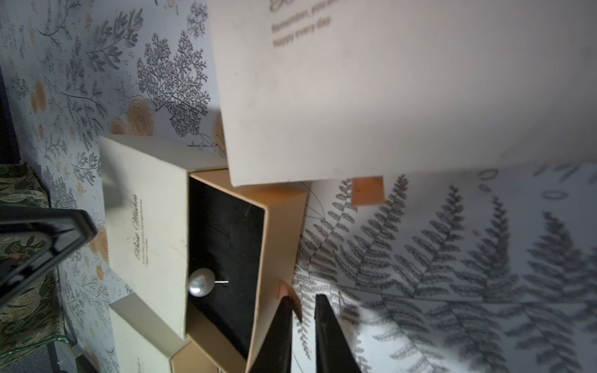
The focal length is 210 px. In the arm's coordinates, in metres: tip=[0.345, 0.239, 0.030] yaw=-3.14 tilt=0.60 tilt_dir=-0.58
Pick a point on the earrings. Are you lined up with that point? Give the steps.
Earrings: at (201, 286)
Spot straight below the gripper: (317, 288)
Error right in the image ~ -0.056 m
Error up in the image ~ -0.003 m
Image right, in the arm's axes = (cos(yaw), sin(yaw)) = (cos(-3.14), sin(-3.14)) = (-1.000, -0.002)
Image up, in the arm's axes = (-sin(yaw), cos(yaw)) = (0.002, -1.000)
Move = error right * image right + error up * image up = -0.056 * (-1.000, -0.002) + (-0.003) * (0.002, -1.000) = (0.056, 0.003) m
Goal = tip + move = (0.345, 0.239) + (0.056, 0.003) = (0.401, 0.242) m
Distance to move = sqrt(0.056**2 + 0.003**2) = 0.056 m
Lined up (within 0.02 m)? 0.056 >= 0.02, so no
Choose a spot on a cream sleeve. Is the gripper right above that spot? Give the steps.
Cream sleeve: at (145, 226)
Spot straight below the gripper: (317, 288)
Error right in the image ~ -0.093 m
Error up in the image ~ 0.025 m
Image right, in the arm's axes = (cos(yaw), sin(yaw)) = (cos(-3.14), sin(-3.14)) = (-1.000, -0.002)
Image up, in the arm's axes = (-sin(yaw), cos(yaw)) = (0.002, -1.000)
Move = error right * image right + error up * image up = -0.093 * (-1.000, -0.002) + 0.025 * (0.002, -1.000) = (0.093, -0.025) m
Goal = tip + move = (0.345, 0.239) + (0.093, -0.025) = (0.438, 0.214) m
Distance to move = sqrt(0.093**2 + (-0.025)**2) = 0.096 m
Lined up (within 0.02 m)? 0.096 >= 0.02, so no
